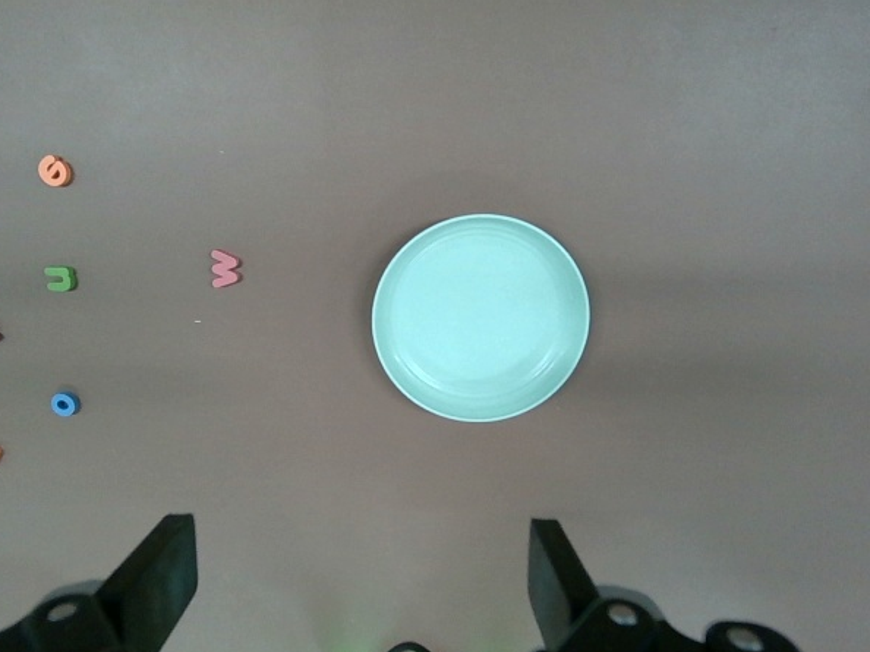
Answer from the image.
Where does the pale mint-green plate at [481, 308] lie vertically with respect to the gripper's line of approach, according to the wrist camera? 3.2 centimetres up.
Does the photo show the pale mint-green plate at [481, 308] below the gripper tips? No.
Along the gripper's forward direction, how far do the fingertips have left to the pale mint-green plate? Approx. 37.6 centimetres.
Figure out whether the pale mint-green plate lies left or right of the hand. Right.
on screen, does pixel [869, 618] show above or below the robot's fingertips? Below.
